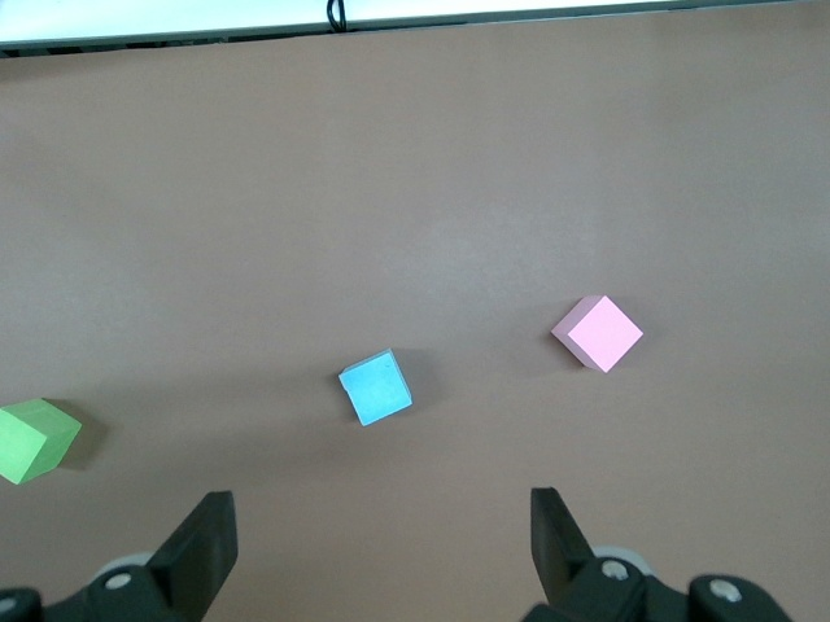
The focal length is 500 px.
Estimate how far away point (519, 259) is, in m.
0.597
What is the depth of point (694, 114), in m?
0.597
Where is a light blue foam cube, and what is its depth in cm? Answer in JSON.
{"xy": [376, 388], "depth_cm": 53.8}
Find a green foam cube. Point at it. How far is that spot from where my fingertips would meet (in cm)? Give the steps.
Where the fingertips would meet: pixel (385, 495), depth ≈ 16.4 cm
Green foam cube: pixel (34, 441), depth ≈ 52.7 cm
Forward = object depth - fingertip depth = 52.7 - 16.4 = 36.3 cm
Right of the fingertips ≈ -39.7 cm
Down from the fingertips ≈ 7.6 cm
Total distance = √(forward² + right² + down²) = √(36.3² + (-39.7)² + 7.6²) = 54.3 cm
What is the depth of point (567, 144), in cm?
59.6
